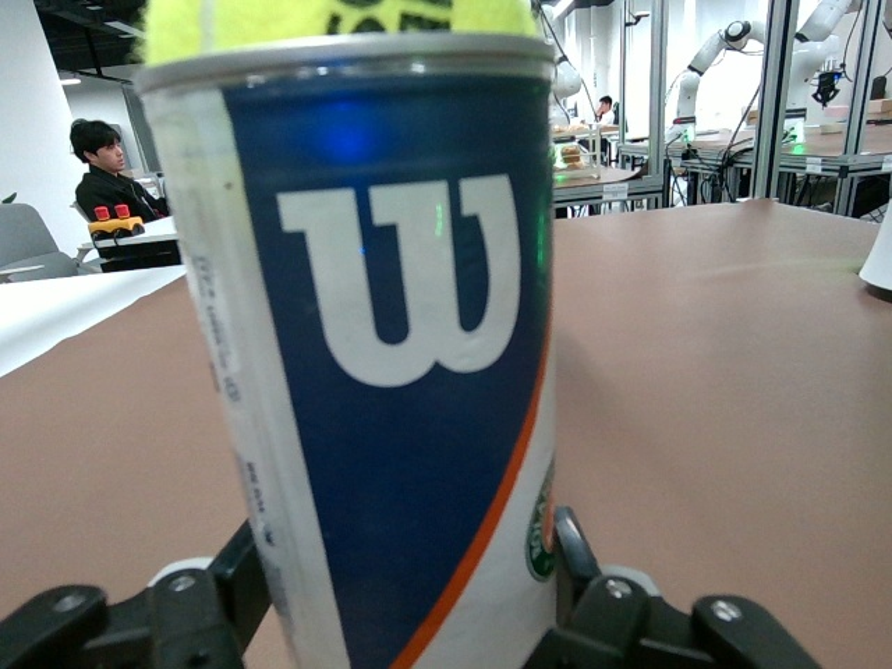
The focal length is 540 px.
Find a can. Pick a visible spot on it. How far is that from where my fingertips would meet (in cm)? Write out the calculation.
Where the fingertips would meet: at (416, 544), depth ≈ 16.4 cm
Can: at (357, 180), depth ≈ 7.5 cm
Forward = object depth − fingertip depth = 7.5 − 16.4 = -8.9 cm
Right of the fingertips ≈ -0.3 cm
Down from the fingertips ≈ -8.4 cm
Total distance = √(forward² + right² + down²) = √((-8.9)² + (-0.3)² + (-8.4)²) = 12.2 cm
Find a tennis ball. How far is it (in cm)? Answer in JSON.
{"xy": [184, 28], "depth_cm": 7.3}
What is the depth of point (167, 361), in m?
0.58
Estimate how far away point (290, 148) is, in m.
0.07
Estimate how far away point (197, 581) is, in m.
0.11
